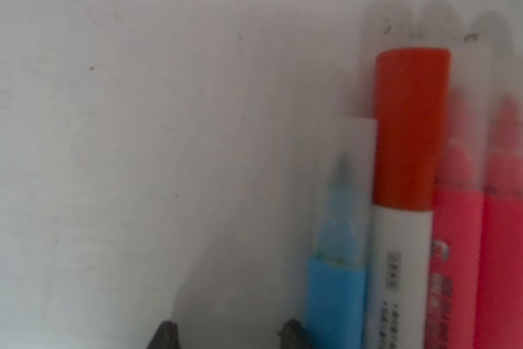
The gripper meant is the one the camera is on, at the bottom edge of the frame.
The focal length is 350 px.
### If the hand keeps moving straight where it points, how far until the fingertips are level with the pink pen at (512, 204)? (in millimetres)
~13 millimetres

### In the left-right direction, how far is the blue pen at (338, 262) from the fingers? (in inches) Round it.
right: 1 inch

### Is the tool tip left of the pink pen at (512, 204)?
yes

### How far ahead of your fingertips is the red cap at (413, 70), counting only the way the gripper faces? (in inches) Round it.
~1 inch

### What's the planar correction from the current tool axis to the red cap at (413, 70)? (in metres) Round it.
right: 0.05 metres, up: 0.06 metres

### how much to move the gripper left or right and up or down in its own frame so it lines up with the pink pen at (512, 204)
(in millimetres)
right: 76 millimetres, up: 32 millimetres

